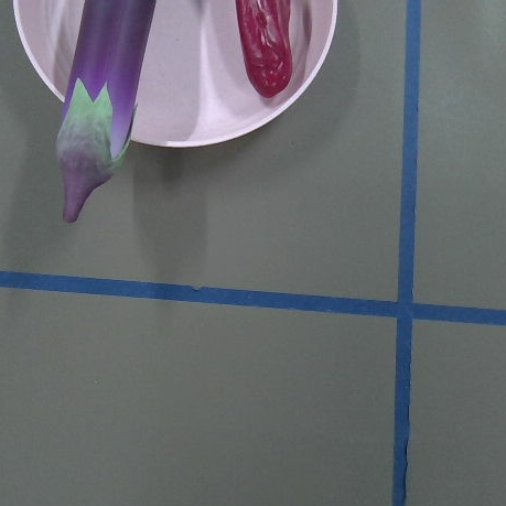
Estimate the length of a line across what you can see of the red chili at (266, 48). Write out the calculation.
True span ≈ 2.9 cm
Edges: (242, 49), (290, 48)
Span in pixels = √((290 - 242)² + (49 - 48)²) = 48 px
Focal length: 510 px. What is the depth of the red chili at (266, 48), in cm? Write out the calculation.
Distance = focal length · true span / span in pixels = 510 · 2.9 / 48 = 30.8 cm
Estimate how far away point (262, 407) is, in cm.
31.7
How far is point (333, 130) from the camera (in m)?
0.338
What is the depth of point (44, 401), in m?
0.310
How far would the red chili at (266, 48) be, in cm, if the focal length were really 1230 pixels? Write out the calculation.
Distance = focal length · true span / span in pixels = 1230 · 2.9 / 48 = 74.3 cm
